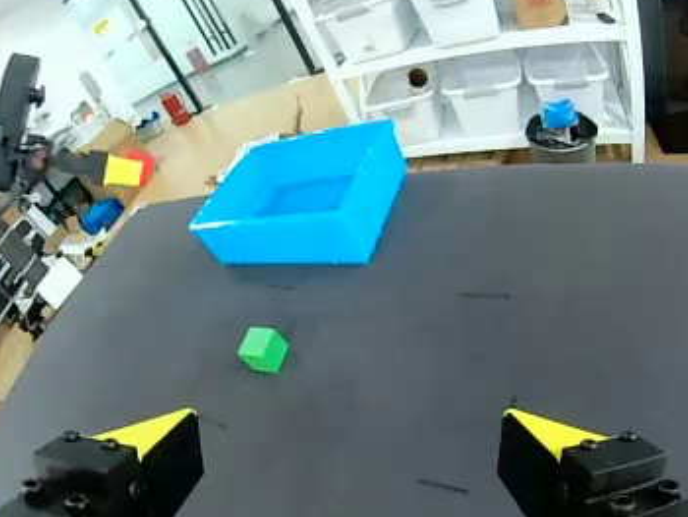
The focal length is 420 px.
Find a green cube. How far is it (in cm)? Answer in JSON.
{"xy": [264, 344], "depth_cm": 35.6}
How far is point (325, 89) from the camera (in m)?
2.815
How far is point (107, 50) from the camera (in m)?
3.400
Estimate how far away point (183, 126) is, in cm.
378.2
